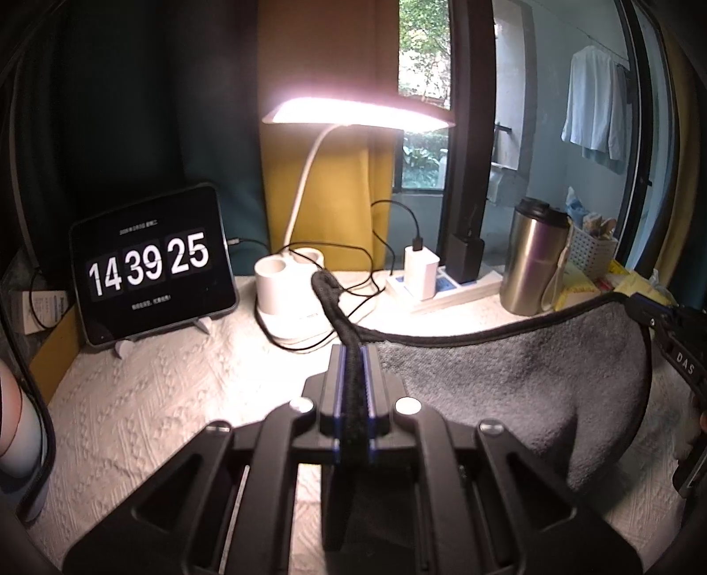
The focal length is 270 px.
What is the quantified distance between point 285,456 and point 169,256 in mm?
336

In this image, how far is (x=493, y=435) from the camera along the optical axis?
6.2 centimetres

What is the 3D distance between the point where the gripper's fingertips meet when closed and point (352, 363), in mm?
15

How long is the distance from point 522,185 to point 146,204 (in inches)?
93.86

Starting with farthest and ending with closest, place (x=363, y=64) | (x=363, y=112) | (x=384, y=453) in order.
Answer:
(x=363, y=64) > (x=363, y=112) > (x=384, y=453)

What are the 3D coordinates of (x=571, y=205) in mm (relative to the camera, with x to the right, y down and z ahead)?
(423, -155, 379)

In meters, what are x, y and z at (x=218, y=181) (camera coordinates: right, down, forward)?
(-0.184, -0.144, 0.319)

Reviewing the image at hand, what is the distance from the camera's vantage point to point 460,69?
0.355 m

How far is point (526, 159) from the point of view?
5.522 feet

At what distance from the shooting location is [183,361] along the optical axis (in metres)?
0.268

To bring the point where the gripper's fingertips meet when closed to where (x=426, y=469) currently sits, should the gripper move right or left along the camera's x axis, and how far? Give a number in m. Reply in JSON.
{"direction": "right", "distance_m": 0.018}

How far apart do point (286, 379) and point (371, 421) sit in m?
0.209

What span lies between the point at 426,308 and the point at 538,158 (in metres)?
2.241

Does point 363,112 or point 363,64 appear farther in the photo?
point 363,64

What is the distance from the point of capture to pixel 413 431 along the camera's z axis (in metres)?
0.072

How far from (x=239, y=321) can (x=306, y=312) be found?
9.2 centimetres

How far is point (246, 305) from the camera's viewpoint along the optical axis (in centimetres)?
36.4

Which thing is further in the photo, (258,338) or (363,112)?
(258,338)

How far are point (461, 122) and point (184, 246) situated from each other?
0.506m

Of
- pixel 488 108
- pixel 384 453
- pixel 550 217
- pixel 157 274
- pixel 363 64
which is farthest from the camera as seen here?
pixel 488 108

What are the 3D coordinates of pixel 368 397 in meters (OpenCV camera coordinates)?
(0.005, 0.036, 0.083)

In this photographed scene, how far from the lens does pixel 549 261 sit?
0.288 m

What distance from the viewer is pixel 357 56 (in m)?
0.226

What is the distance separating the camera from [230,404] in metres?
0.230

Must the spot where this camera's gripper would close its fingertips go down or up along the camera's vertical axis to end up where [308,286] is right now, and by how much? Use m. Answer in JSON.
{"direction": "up", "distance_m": 0.035}

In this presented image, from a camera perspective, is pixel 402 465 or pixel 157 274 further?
pixel 157 274

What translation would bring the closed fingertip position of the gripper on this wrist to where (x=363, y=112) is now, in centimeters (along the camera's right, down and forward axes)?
(0.7, -14.7, 1.9)
